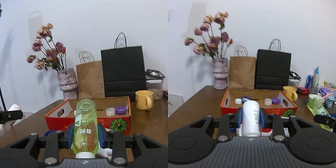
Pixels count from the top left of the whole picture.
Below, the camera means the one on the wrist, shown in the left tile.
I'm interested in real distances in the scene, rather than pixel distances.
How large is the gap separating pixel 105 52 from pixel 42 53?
23.54 inches

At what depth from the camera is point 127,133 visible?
0.345 meters

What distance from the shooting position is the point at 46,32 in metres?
0.583

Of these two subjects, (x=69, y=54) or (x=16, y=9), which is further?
(x=16, y=9)

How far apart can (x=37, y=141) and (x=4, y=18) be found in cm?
182.7

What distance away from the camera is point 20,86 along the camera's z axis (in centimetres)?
122.1

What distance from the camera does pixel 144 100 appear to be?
1.638 feet

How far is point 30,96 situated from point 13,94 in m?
0.366

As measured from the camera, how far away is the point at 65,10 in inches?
32.64

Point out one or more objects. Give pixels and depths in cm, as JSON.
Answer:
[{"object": "desk", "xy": [156, 134], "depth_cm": 30.3}]

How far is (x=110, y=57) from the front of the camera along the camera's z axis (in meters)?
0.671

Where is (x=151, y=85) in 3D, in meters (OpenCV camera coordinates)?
(0.388, -0.003, 0.598)

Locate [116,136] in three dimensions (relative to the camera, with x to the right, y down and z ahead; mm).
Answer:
(26, 41, 83)

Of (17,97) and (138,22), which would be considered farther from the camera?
(17,97)

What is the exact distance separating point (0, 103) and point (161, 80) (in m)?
2.088

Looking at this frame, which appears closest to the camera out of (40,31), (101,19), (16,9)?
(40,31)

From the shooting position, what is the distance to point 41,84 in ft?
3.515

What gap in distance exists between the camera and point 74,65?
89.5cm
